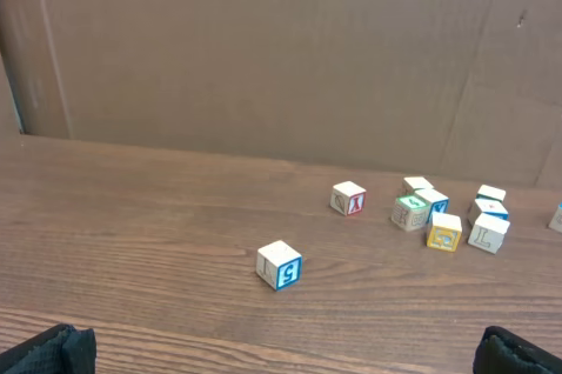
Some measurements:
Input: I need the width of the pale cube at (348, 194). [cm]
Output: About 4.2 cm
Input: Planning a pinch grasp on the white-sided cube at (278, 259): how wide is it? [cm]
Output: About 4.5 cm
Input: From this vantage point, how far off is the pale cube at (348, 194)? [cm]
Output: About 46.7 cm
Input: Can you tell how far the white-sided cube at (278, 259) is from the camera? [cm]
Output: About 34.8 cm
